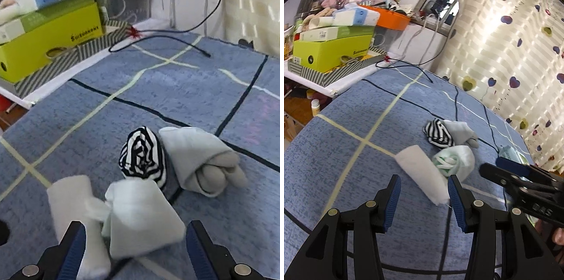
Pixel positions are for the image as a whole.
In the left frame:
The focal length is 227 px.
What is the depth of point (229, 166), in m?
0.193
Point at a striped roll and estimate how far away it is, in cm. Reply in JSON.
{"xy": [143, 155], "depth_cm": 22.2}
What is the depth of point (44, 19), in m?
0.374
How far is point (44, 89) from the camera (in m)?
0.389
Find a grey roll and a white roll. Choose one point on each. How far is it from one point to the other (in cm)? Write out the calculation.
Grey roll: at (203, 162), depth ≈ 19.4 cm
White roll: at (76, 212), depth ≈ 20.0 cm
Offset in the image plane ≈ 12.3 cm
Depth offset = 20.0 - 19.4 = 0.6 cm
Straight-line distance = sqrt(offset in the image plane^2 + depth offset^2) = sqrt(12.3^2 + 0.6^2) = 12.3 cm
